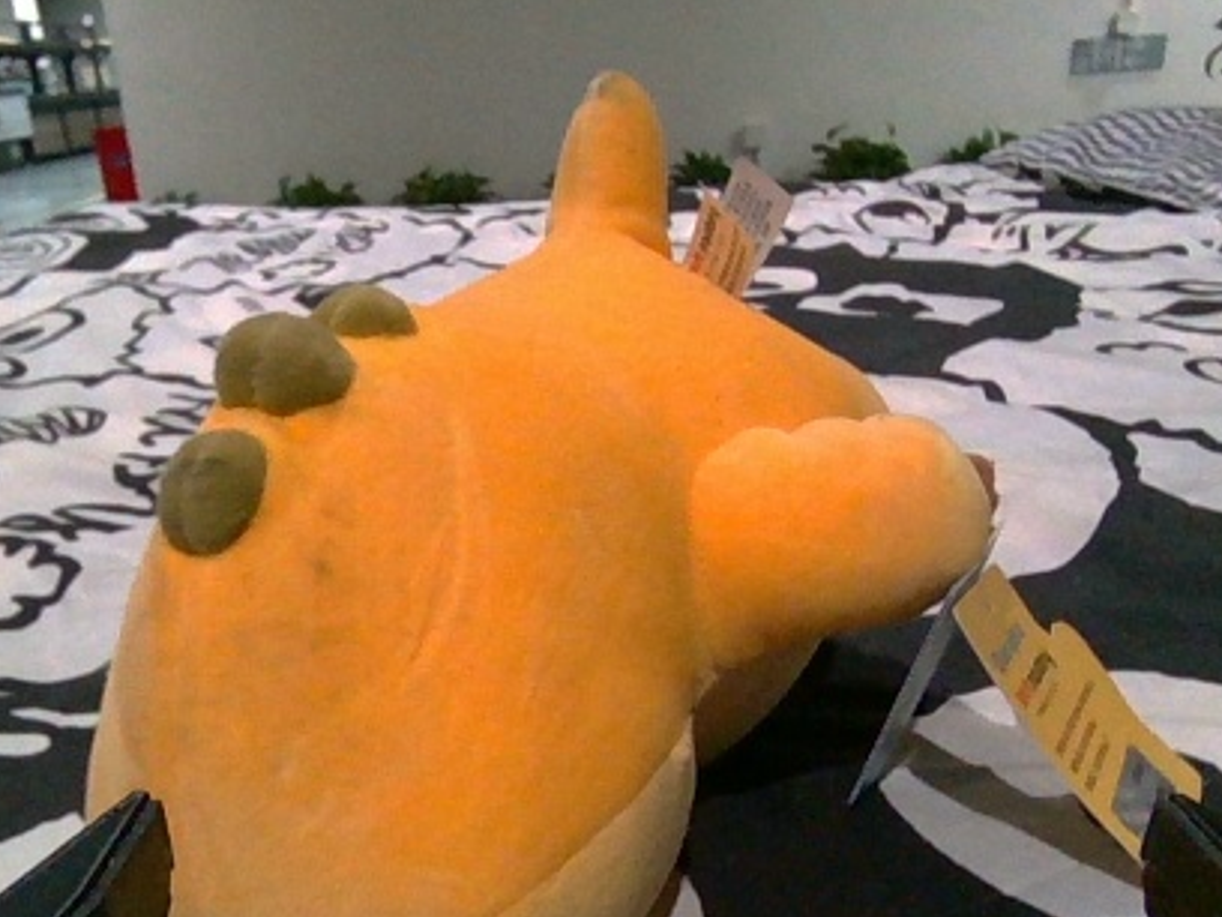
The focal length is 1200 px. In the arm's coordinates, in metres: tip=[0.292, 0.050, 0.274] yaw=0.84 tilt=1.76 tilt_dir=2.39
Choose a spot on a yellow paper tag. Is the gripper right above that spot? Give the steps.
Yellow paper tag: at (1067, 708)
Spot straight below the gripper: below the picture
Error right in the picture ≈ 0.095 m
Error up in the picture ≈ 0.140 m
Picture right, in the arm's axes = (cos(yaw), sin(yaw)) = (cos(0.84), sin(0.84)) = (0.667, 0.745)
Picture up, in the arm's axes = (-sin(yaw), cos(yaw)) = (-0.745, 0.667)
Move = error right × picture right + error up × picture up = 0.095 × (0.667, 0.745) + 0.140 × (-0.745, 0.667) = (-0.041, 0.164) m
New position = tip + move = (0.292, 0.050) + (-0.041, 0.164) = (0.251, 0.214) m
Length of the move = √((-0.041)² + 0.164²) = 0.169 m
Lined up (within 0.02 m)? 0.169 ≥ 0.02, so no
